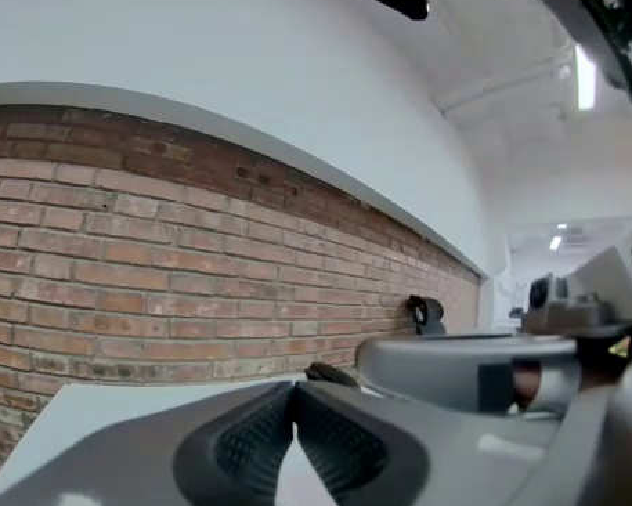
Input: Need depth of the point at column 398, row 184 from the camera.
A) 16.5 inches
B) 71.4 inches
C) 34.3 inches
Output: C)
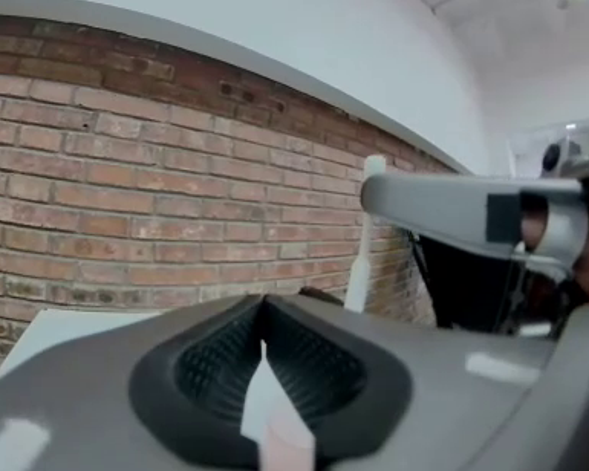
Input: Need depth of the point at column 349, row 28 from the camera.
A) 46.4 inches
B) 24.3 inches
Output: B)
